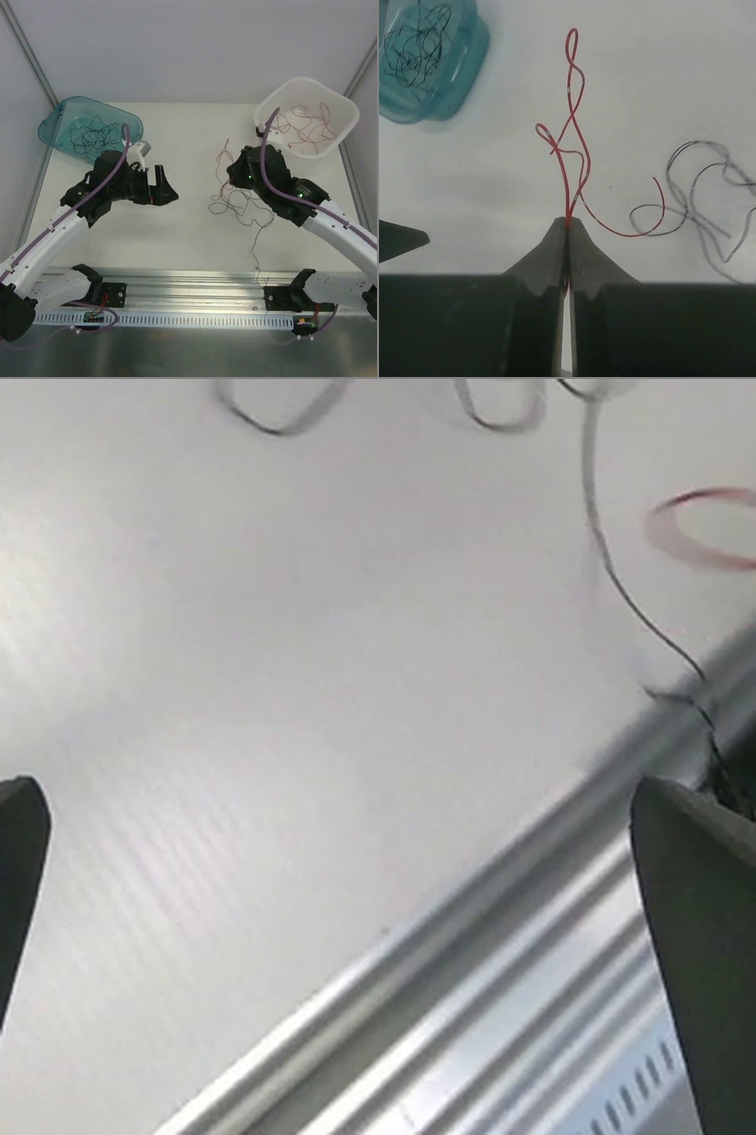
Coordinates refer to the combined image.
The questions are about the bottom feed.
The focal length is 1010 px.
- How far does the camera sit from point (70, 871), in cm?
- Approximately 32.6 centimetres.
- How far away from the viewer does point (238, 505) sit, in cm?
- Maybe 35.0 centimetres.
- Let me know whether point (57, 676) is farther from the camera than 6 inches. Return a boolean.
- True
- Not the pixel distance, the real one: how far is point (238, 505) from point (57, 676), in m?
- ~0.089 metres
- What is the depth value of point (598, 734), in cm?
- Close to 46.3 centimetres.
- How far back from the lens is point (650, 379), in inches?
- I'd estimate 18.4 inches.
